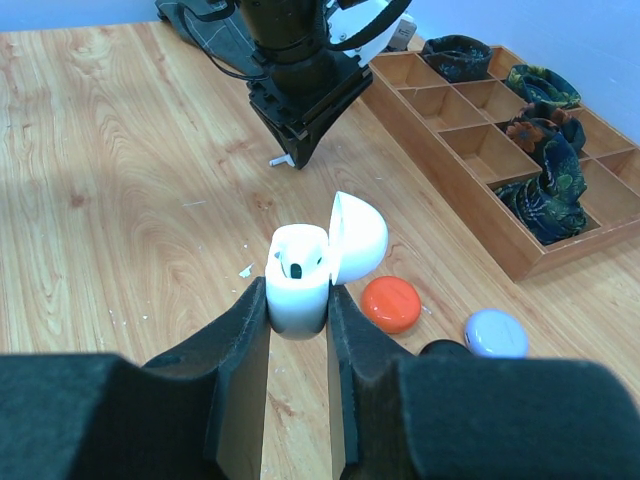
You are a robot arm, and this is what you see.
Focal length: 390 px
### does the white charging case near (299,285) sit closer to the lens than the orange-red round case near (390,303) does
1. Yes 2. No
1. Yes

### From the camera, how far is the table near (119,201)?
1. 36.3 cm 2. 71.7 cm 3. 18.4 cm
1. 36.3 cm

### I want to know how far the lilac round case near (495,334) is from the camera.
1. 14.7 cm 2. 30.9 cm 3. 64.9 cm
2. 30.9 cm

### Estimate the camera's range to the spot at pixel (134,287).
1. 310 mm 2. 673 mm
1. 310 mm

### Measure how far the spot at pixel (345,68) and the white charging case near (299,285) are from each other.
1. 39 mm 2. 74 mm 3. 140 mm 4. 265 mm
4. 265 mm

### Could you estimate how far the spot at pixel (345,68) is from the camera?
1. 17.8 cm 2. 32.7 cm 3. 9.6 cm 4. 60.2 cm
2. 32.7 cm

